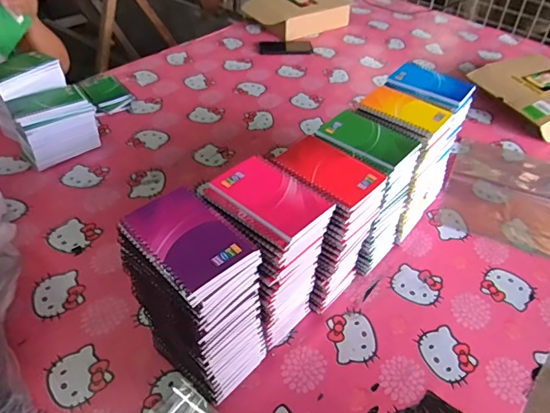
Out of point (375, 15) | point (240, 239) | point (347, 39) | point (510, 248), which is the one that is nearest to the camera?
point (240, 239)

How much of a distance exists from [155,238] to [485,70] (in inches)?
39.94

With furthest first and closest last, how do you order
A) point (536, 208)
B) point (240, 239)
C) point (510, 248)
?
point (536, 208)
point (510, 248)
point (240, 239)

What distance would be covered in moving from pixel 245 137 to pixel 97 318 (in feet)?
1.731

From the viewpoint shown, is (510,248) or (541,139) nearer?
(510,248)

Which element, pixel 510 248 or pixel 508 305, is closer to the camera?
pixel 508 305

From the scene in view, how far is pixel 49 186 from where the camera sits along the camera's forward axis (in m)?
0.929

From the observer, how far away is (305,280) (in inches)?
24.25

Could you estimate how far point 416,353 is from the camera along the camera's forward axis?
2.129 feet

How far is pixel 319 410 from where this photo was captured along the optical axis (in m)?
0.591

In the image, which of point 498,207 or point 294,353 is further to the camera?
point 498,207

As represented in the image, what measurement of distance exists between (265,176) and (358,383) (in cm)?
32.4

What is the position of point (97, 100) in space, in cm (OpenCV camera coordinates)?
(-43.8, -26.2, 112.5)

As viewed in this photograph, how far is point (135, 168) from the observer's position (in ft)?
3.173

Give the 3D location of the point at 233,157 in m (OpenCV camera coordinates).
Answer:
(-0.091, -0.111, 0.994)

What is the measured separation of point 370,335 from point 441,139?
1.090ft

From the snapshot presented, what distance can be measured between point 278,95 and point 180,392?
0.823 metres

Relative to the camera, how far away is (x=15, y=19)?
96.9 cm

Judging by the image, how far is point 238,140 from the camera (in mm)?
1043

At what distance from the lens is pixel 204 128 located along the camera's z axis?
3.571 feet

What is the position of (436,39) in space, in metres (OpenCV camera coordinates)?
(0.617, -0.635, 1.615)

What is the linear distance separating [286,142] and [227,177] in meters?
0.511

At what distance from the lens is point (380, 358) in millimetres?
645
